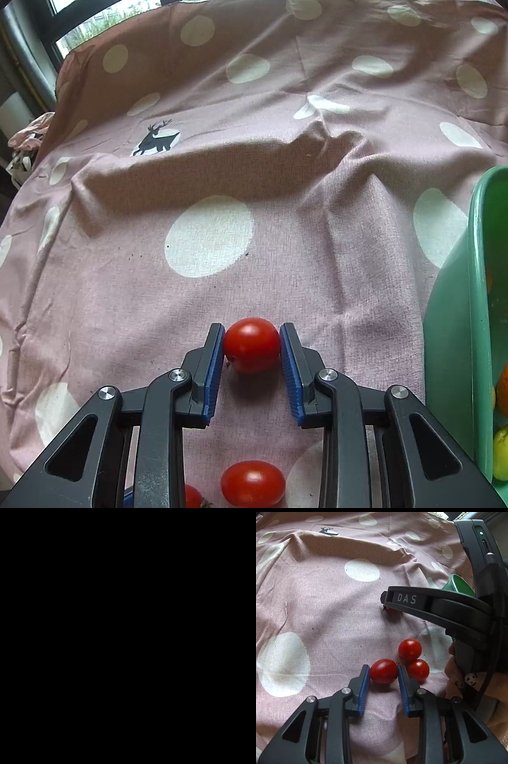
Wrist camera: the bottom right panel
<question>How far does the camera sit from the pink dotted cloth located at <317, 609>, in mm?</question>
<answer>126 mm.</answer>
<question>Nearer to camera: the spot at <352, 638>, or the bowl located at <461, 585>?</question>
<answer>The spot at <352, 638>.</answer>
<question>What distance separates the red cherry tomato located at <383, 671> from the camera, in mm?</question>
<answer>108 mm.</answer>
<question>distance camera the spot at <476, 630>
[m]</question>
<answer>0.041 m.</answer>
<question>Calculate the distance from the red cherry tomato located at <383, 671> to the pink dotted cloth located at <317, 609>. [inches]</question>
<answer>4.1 in.</answer>
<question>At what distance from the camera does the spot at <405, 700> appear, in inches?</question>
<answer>3.0 in.</answer>
